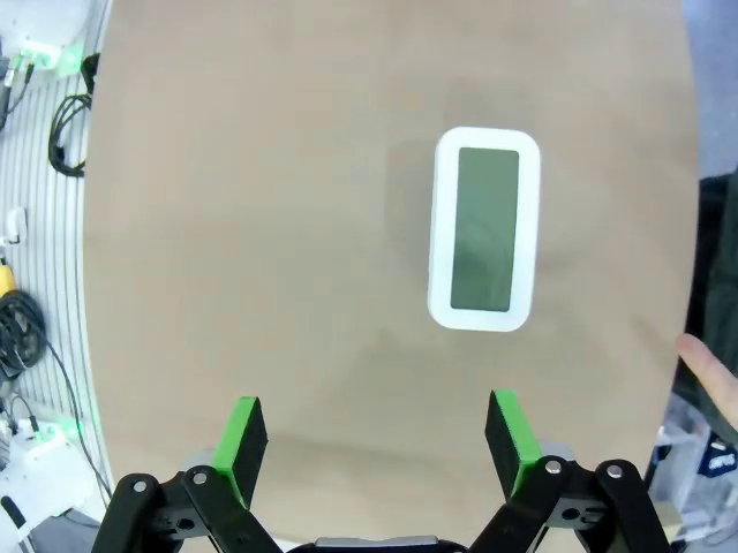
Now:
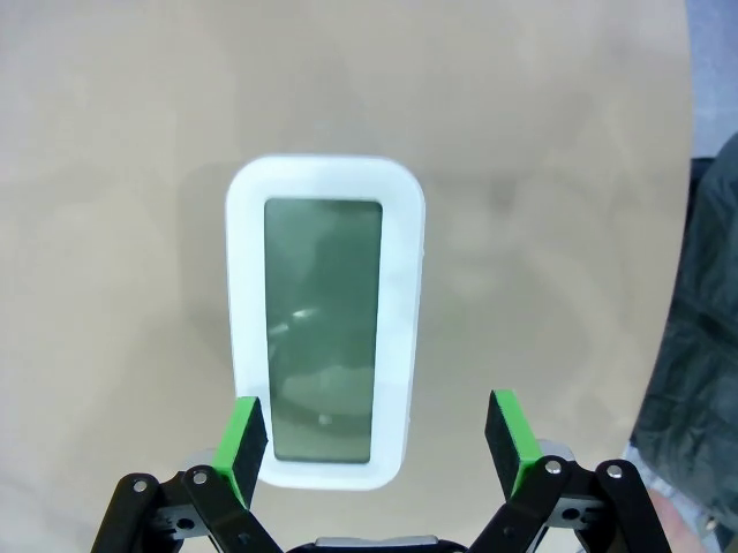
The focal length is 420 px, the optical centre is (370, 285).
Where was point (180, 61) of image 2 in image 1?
[390, 79]
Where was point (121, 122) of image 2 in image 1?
[350, 111]
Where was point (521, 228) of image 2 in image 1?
[593, 186]
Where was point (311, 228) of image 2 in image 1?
[483, 164]
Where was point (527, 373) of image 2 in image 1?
[604, 284]
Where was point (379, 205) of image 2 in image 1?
[518, 153]
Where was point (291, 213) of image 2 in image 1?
[473, 156]
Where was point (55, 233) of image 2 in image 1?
[290, 177]
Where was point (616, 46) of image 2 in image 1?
[644, 77]
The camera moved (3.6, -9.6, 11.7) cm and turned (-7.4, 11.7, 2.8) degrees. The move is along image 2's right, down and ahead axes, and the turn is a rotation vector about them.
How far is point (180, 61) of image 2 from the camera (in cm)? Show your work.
In image 1: (390, 79)
Lens distortion: too large to triangulate
Estimated depth ≈ 16.4 cm
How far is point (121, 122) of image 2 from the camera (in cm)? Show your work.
In image 1: (350, 111)
Lens distortion: too large to triangulate
Estimated depth ≈ 17.0 cm
